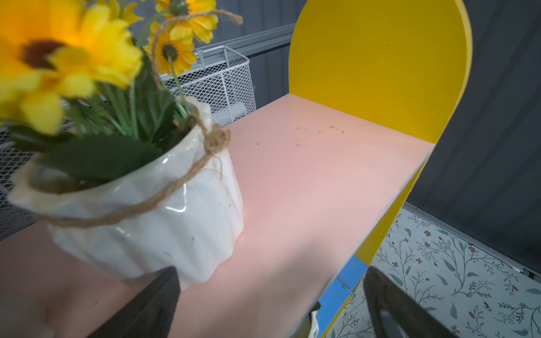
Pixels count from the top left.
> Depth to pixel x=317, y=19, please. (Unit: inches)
8.9 in
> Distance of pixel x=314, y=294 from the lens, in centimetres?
11.0 cm
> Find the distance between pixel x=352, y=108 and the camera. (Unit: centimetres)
24.3 cm
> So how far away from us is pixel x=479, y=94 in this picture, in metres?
0.406 m
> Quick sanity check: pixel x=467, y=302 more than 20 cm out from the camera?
yes
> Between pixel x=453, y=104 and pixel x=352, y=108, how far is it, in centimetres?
9.6 cm
